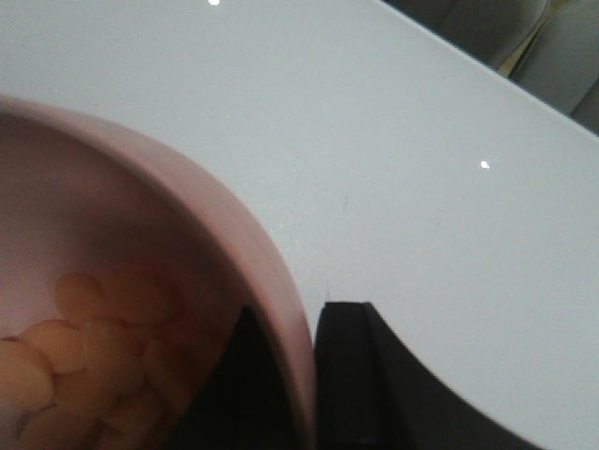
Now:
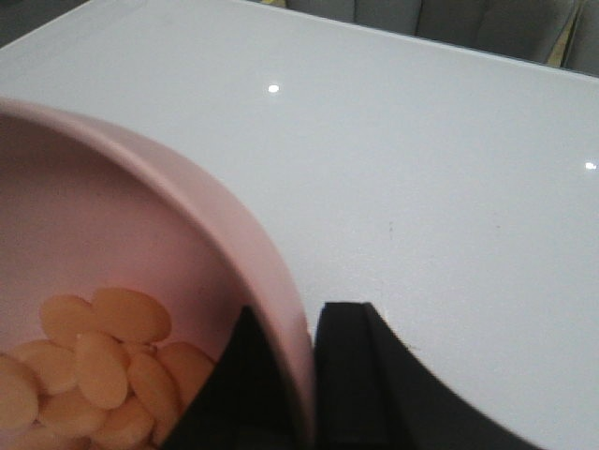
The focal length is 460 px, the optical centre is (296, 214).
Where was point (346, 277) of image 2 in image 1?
[291, 241]
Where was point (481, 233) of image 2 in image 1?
[418, 226]
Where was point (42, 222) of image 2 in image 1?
[65, 156]
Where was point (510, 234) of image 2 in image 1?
[442, 233]
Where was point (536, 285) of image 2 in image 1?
[454, 284]
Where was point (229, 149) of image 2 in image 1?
[189, 74]
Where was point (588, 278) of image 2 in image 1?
[496, 287]
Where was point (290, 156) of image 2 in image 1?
[253, 100]
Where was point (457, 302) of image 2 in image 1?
[386, 286]
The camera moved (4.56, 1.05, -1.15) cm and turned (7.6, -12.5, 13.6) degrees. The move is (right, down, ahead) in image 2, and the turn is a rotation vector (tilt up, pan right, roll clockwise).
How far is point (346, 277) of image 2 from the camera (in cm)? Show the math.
Same point in image 1: (291, 241)
Lens distortion: small
Corrected for the turn = (291, 241) rotated by (-7.6, 12.5, -13.6) degrees = (407, 292)
Shift in x = 407 - 346 = 61 px
Pixels from centre = 407 - 296 = 111 px
Depth = (focal length * move right - pixels from centre * move ahead) / shift = (460 * 4.56 - 111 * (-1.15)) / 61 = (2097.6 - (-127.65)) / 61 = 2225.25 / 61 = 36.5 cm
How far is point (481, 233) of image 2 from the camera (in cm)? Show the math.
Same point in image 1: (418, 226)
Lens distortion: small
Corrected for the turn = (418, 226) rotated by (-7.6, 12.5, -13.6) degrees = (542, 246)
Shift in x = 542 - 481 = 61 px
Pixels from centre = 542 - 296 = 246 px
Depth = (focal length * move right - pixels from centre * move ahead) / shift = (460 * 4.56 - 246 * (-1.15)) / 61 = (2097.6 - (-282.9)) / 61 = 2380.5 / 61 = 39.0 cm
